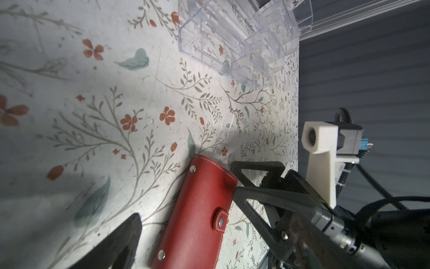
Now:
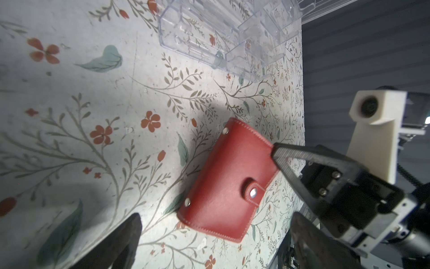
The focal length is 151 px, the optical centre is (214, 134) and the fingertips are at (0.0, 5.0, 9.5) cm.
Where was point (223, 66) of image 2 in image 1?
[228, 74]
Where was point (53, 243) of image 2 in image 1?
[86, 209]
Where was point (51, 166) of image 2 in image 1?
[90, 144]
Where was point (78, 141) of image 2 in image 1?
[111, 126]
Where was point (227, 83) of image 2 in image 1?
[231, 88]
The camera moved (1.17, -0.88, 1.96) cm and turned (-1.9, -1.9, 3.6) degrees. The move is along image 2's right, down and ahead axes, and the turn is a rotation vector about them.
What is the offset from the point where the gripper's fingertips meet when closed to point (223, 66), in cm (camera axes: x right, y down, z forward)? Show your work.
Same point in image 1: (228, 74)
Lens distortion: small
Without the rotation = (228, 74) rotated by (1.9, 1.9, -3.6) degrees = (229, 67)
Disparity in x = 229 − 223 = 6 px, too small to triangulate
Depth ≈ 20.4 cm
Right of the camera ≈ 1.1 cm
Down from the camera ≈ -8.5 cm
Offset = (right, down, depth) − fingertips = (1.1, -8.5, 20.4) − (0.0, 5.0, 9.5) = (1.1, -13.5, 10.9) cm
Is that point where the fingertips would close? no
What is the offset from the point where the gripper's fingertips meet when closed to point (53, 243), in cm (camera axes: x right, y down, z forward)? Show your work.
Same point in image 1: (86, 209)
Lens distortion: small
Without the rotation = (86, 209) rotated by (1.9, 1.9, -3.6) degrees = (101, 208)
Disparity in x = 101 − 53 = 48 px
Pixels from centre = 101 − 214 = -113 px
Depth = (focal length × move right − pixels from centre × move ahead) / disparity = (151 × 1.17 − (-113) × 1.96) / 48 = (176.67 − (-221.48)) / 48 = 398.15 / 48 = 8.3 cm
Right of the camera ≈ -8.9 cm
Down from the camera ≈ 5.6 cm
Offset = (right, down, depth) − fingertips = (-8.9, 5.6, 8.3) − (0.0, 5.0, 9.5) = (-8.9, 0.6, -1.2) cm
Is that point where the fingertips would close? no
